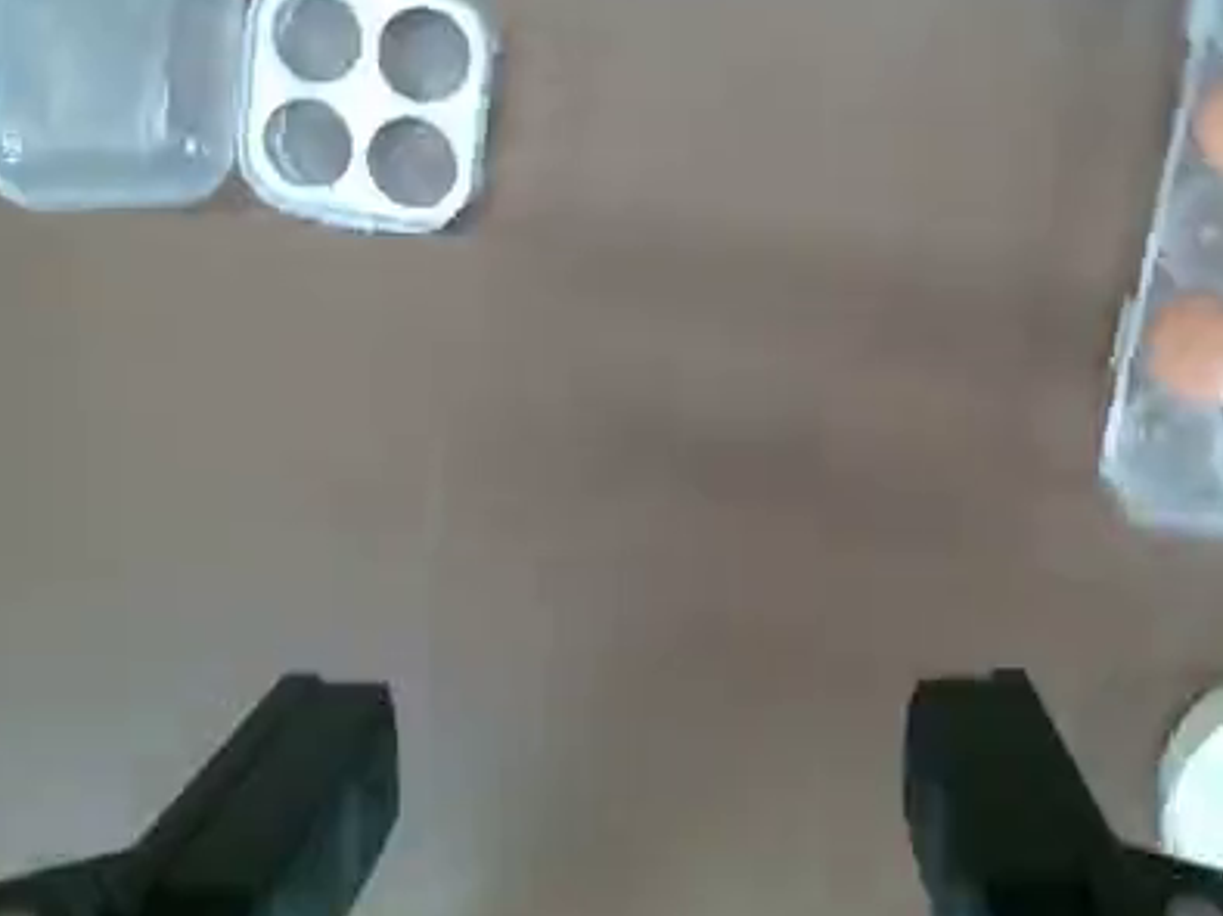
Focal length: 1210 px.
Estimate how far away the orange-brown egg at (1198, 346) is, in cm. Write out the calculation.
Actual size ≈ 4.8 cm
Edge pixels: (1198, 296), (1198, 405)
Size in pixels = 405 - 296 = 109 px
Distance from the camera = focal length * actual size / size in pixels = 1210 * 4.8 / 109 = 53.3 cm
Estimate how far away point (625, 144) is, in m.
0.54
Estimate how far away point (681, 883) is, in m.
0.63
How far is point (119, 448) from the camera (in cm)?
59.0
